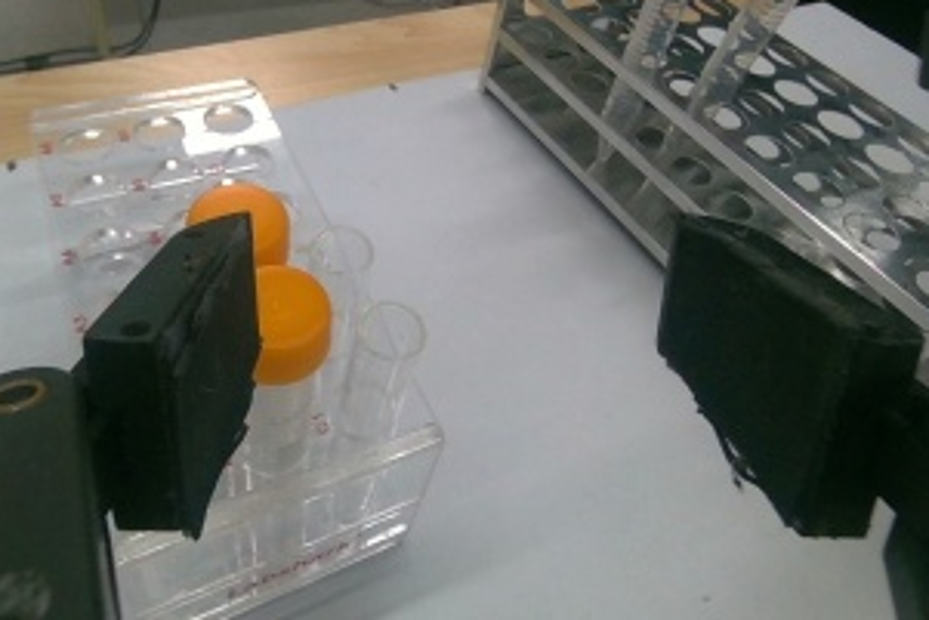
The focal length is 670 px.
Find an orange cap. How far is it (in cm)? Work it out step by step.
Location: (294, 310)
Edges: (291, 381), (294, 270)
Span in pixels = sqrt((294 - 291)^2 + (381 - 270)^2) = 111 px
True span ≈ 2.0 cm
Depth = focal length * true span / span in pixels = 670 * 2.0 / 111 = 12.1 cm
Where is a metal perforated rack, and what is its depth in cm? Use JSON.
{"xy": [807, 165], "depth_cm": 25.5}
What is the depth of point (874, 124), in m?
0.288
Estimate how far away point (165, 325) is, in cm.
6.9
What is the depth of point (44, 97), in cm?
37.4
